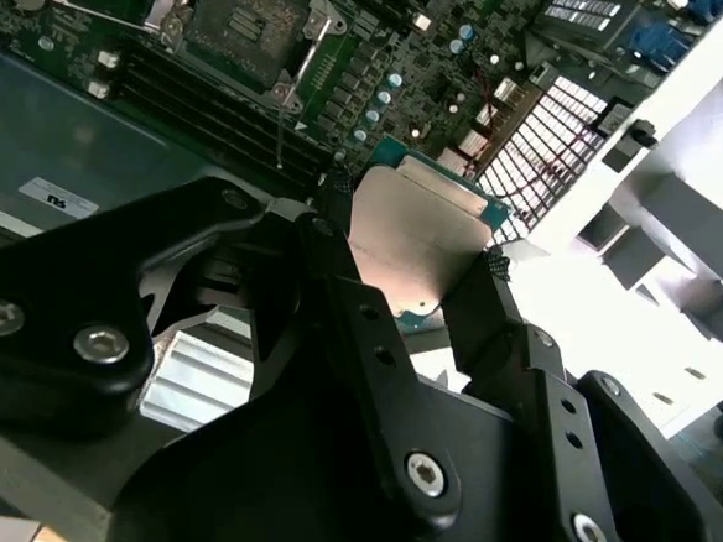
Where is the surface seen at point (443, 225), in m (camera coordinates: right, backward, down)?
(0.024, -0.142, -0.013)

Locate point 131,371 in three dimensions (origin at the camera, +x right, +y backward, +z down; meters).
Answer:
(-0.029, -0.063, 0.013)

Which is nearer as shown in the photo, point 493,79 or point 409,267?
point 409,267

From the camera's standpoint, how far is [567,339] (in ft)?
1.45

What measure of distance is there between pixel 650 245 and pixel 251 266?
1.137ft

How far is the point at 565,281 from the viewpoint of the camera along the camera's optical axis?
40.9cm

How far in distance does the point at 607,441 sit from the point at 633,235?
12.81 inches

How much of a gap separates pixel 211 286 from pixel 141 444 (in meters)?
0.04

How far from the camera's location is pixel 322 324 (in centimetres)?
8.5

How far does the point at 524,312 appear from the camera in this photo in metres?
0.43

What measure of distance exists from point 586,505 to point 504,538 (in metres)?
0.01

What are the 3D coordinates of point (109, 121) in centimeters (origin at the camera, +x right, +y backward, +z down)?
(-16.1, -31.4, -9.5)

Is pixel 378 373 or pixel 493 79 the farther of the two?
pixel 493 79

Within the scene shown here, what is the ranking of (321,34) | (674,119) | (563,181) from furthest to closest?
1. (321,34)
2. (563,181)
3. (674,119)

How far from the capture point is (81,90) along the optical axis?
313 mm

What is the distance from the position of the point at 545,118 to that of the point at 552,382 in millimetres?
200

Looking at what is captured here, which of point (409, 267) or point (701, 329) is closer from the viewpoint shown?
point (409, 267)

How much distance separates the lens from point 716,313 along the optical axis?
0.41 metres

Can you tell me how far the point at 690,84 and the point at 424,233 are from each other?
0.11 m

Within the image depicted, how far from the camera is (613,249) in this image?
1.260 feet

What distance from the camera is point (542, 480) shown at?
74 mm

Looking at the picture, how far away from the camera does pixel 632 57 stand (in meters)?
0.20

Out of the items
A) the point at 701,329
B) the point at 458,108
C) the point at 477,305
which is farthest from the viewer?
the point at 701,329
